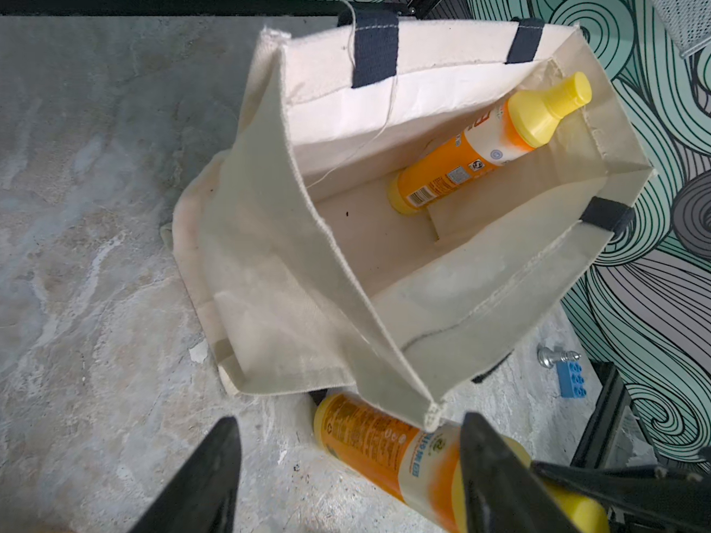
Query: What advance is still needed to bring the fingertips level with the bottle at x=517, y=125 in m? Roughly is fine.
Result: 0.27 meters
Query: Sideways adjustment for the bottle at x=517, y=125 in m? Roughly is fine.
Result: 0.15 meters to the right
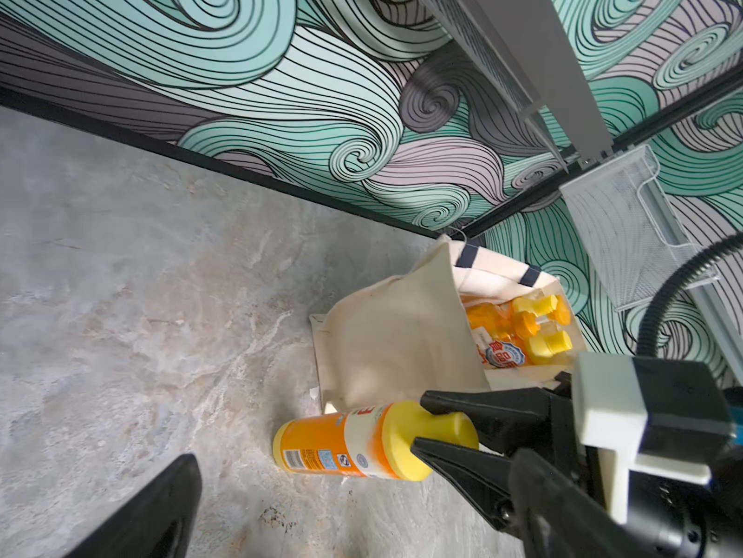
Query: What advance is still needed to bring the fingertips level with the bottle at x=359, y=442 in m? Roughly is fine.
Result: 0.12 meters
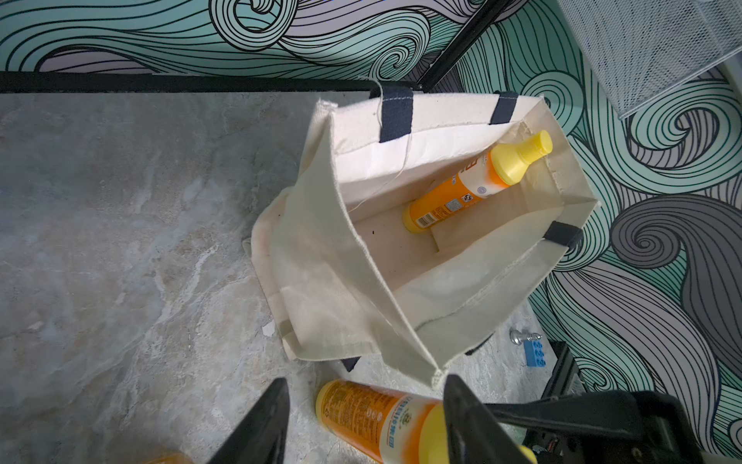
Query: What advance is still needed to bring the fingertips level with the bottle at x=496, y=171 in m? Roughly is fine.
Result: 0.27 meters
